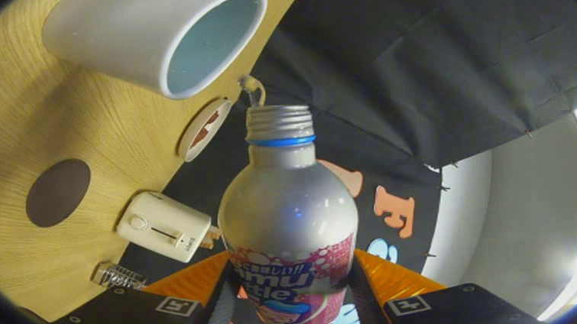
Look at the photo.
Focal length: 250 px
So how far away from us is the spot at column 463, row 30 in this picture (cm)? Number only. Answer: 51.6
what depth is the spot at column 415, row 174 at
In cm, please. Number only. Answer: 114.5
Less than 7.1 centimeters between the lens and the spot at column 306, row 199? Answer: no
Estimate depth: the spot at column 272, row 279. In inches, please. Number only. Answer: 4.0
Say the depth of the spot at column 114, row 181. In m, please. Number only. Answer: 0.327
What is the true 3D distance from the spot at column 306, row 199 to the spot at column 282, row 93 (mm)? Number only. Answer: 974
